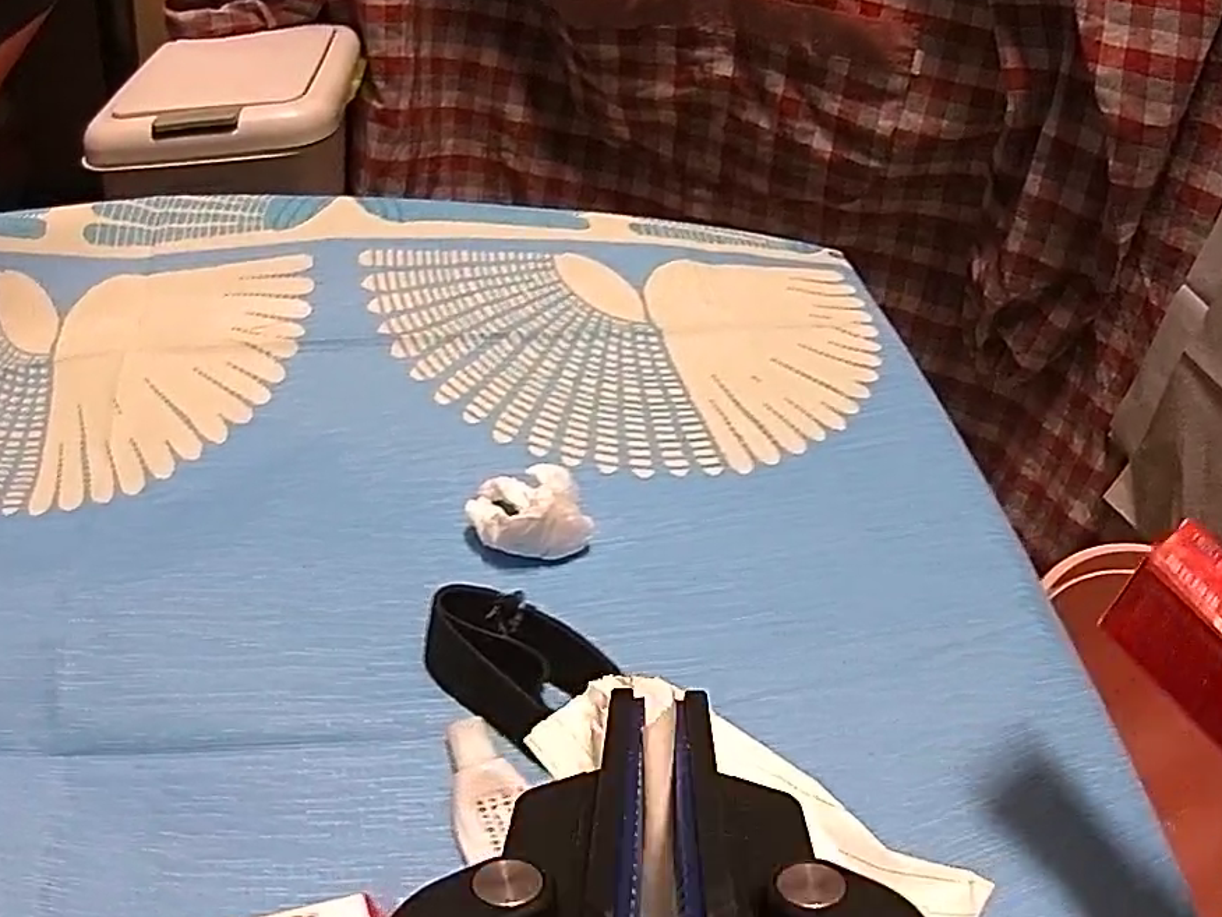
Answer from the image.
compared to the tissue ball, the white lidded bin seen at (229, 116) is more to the left in this shot.
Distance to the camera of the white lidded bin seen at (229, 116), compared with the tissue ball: farther.
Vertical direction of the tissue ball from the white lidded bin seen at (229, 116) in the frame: down
